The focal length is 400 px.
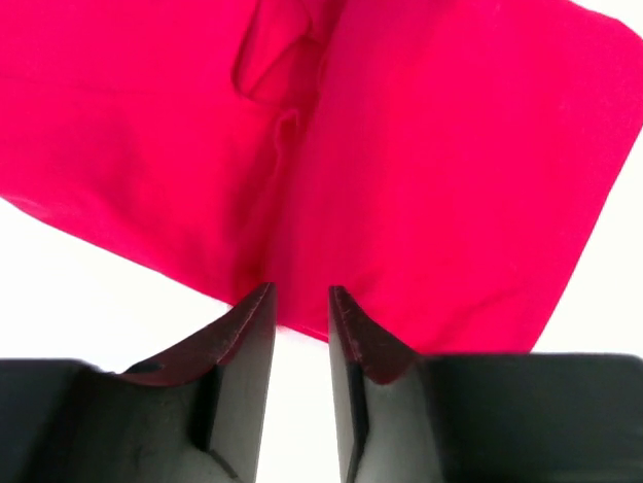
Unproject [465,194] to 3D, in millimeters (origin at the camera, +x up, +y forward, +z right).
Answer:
(27, 233, 83)

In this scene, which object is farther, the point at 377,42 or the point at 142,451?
the point at 377,42

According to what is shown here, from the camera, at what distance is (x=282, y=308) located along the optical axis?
0.23 m

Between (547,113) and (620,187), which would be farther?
(620,187)

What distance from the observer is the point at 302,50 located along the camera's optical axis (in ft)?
0.74

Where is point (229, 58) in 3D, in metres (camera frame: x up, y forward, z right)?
(0.099, 0.216, -0.049)

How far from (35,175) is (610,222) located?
1.125 ft

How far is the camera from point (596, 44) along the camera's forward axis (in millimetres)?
233

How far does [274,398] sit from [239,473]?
17.0cm

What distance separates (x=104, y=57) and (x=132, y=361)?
171 millimetres

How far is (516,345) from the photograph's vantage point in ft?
0.80

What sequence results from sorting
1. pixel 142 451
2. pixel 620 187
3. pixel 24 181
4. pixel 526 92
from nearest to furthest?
pixel 142 451
pixel 24 181
pixel 526 92
pixel 620 187

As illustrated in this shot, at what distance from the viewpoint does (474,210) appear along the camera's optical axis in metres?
0.23

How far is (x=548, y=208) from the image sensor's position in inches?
9.40

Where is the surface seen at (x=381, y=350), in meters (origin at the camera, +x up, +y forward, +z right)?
(-0.023, 0.086, 0.013)

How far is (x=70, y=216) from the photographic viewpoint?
0.22m

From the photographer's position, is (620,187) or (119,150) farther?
(620,187)

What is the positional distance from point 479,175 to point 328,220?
9.2cm

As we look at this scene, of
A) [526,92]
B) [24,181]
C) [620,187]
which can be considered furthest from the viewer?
[620,187]

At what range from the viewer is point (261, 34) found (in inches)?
8.64

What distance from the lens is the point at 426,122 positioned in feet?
0.74

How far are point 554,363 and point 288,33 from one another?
227 mm
